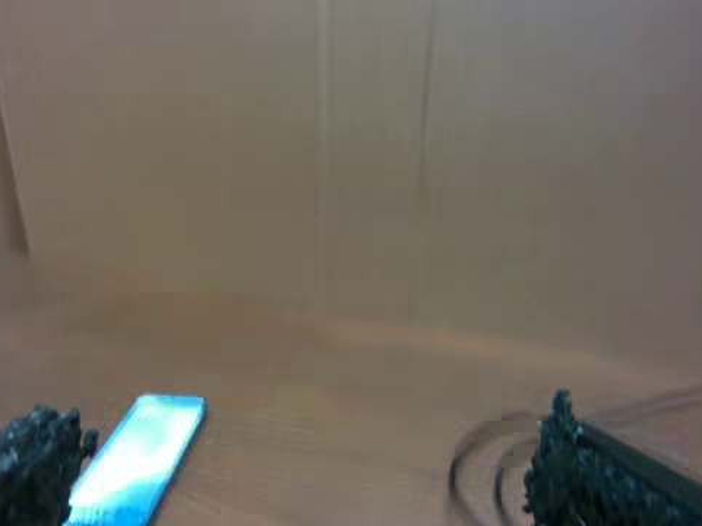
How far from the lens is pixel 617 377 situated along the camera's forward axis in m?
0.543

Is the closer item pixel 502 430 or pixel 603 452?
pixel 603 452

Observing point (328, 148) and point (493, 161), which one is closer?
point (493, 161)

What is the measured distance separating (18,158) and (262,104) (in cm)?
57.9

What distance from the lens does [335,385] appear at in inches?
20.47

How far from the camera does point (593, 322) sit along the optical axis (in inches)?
23.60

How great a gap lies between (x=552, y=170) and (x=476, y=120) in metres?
0.104

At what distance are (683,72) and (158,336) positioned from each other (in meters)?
0.665

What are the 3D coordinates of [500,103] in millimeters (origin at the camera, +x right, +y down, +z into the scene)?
(172, -185, 562)

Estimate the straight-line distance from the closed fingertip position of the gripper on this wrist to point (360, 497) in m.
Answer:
0.320

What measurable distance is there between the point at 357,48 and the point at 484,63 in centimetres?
15.6

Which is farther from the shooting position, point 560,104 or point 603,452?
point 560,104

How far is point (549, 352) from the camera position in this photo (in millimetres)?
591

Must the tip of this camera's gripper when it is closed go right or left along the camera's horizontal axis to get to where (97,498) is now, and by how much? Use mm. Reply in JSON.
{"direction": "left", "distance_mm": 191}

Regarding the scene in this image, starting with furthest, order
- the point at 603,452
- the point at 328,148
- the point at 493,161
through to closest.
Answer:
the point at 328,148 → the point at 493,161 → the point at 603,452

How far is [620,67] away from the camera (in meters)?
0.513

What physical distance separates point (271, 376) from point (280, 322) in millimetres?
131

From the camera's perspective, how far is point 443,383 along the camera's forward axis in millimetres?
527

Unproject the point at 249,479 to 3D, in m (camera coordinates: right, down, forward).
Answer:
(-0.085, 0.181, 0.390)

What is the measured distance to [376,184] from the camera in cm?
64.3

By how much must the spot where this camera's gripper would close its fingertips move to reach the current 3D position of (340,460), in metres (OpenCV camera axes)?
(-0.002, 0.138, 0.319)

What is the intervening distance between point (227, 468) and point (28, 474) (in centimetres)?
36.1

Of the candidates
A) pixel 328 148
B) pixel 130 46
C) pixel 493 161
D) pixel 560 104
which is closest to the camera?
pixel 560 104

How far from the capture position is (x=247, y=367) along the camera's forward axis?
1.809 feet

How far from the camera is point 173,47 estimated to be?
27.02 inches

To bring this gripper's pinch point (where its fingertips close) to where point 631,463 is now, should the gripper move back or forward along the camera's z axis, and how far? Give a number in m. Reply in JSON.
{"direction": "back", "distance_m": 0.021}

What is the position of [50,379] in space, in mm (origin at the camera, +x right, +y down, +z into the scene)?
(-347, 134, 517)
